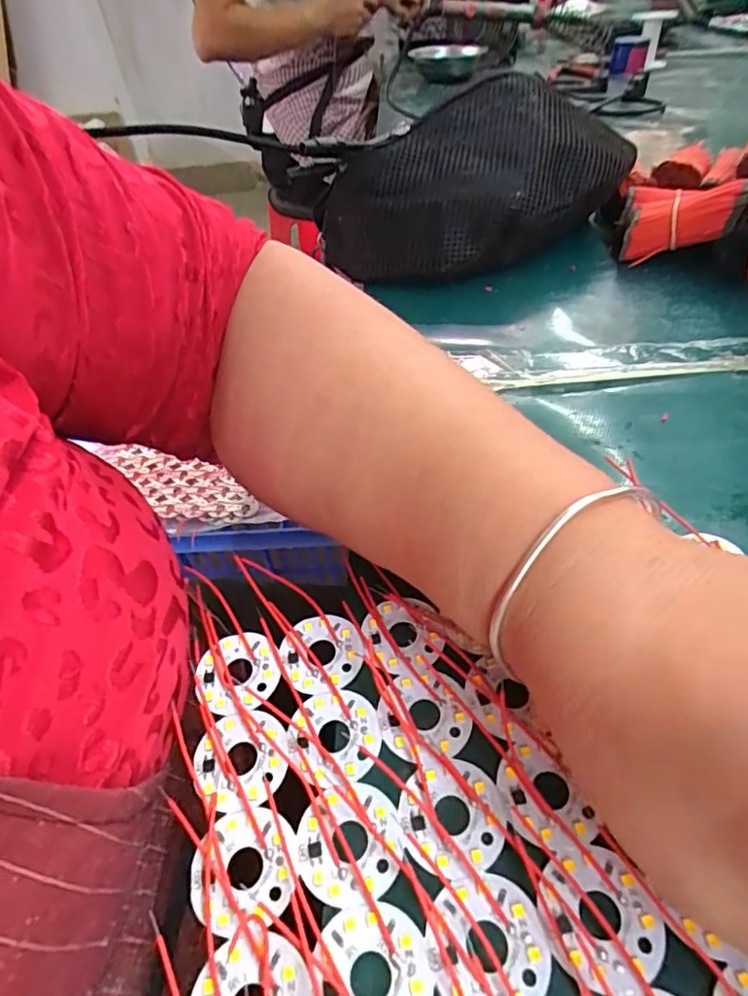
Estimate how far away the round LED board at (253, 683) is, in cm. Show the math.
Edge pixels: (195, 674), (280, 674)
Physical size ≈ 3.1 cm
Apparent size = 280 - 195 = 85 px
Focal length ≈ 550 px
Depth = focal length × physical size / apparent size = 550 × 3.1 / 85 = 20.1 cm
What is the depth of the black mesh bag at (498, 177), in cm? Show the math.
Edge pixels: (331, 268), (596, 116)
Physical size ≈ 21.9 cm
Apparent size = √((596 - 331)² + (268 - 116)²) = 305 px
Depth = focal length × physical size / apparent size = 550 × 21.9 / 305 = 39.5 cm
